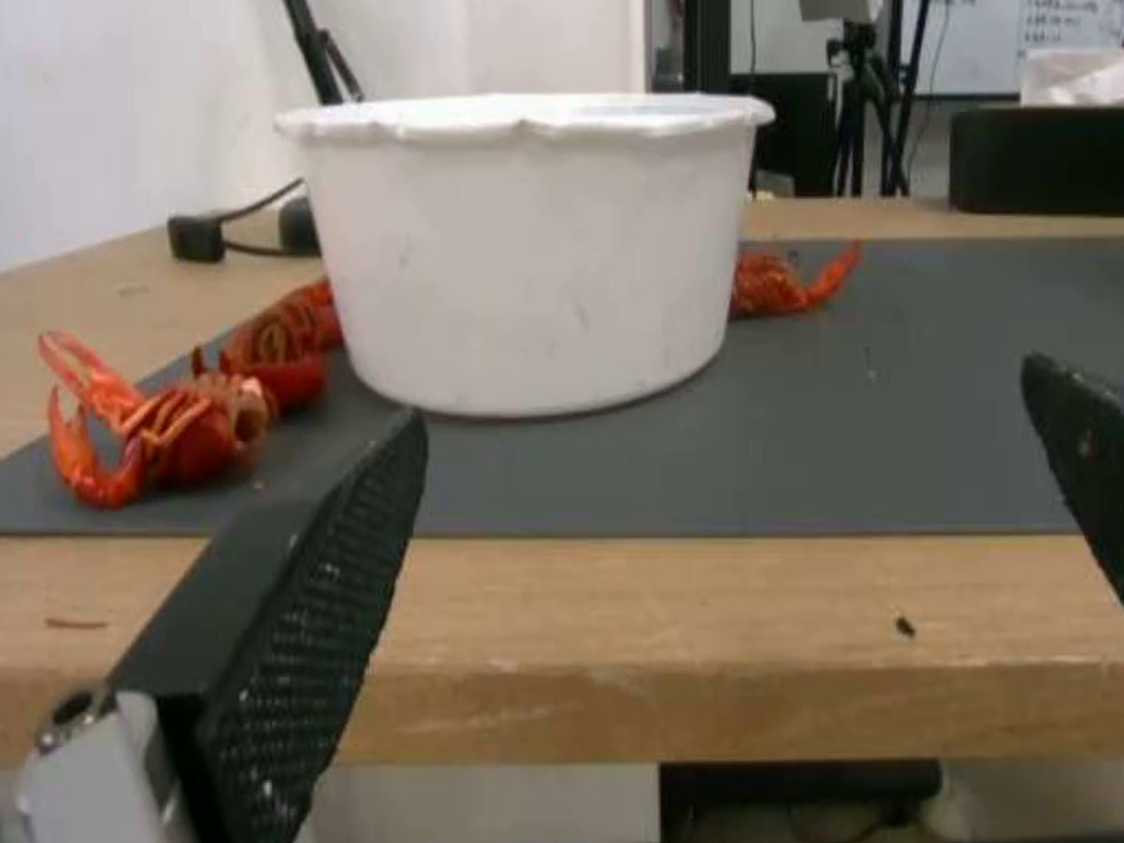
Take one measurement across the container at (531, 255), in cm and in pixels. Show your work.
Actual size ≈ 17.3 cm
Endpoints: (324, 258), (734, 254)
Apparent size = √((734 - 324)² + (258 - 254)²) = 410 px
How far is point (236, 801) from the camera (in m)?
0.069
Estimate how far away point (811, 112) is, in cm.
265.1
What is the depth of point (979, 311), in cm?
41.2
